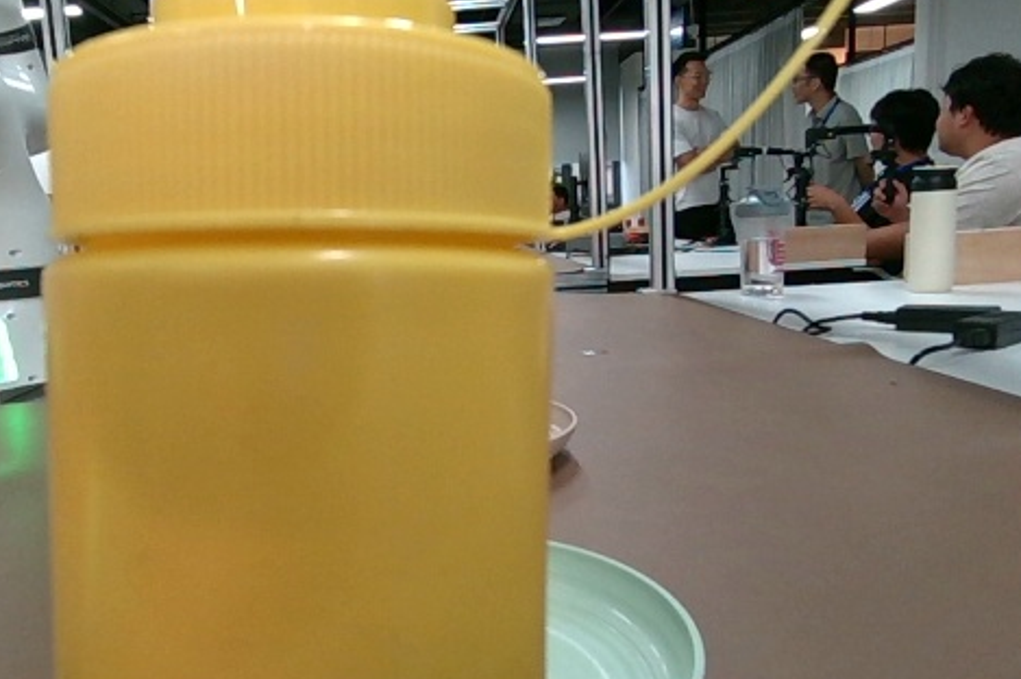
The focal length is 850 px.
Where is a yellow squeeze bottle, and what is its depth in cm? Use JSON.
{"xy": [301, 299], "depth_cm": 7.6}
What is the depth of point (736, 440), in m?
0.620
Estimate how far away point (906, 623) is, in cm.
34.4
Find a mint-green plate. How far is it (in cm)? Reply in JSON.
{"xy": [625, 658], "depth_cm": 30.9}
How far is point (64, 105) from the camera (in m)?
0.085
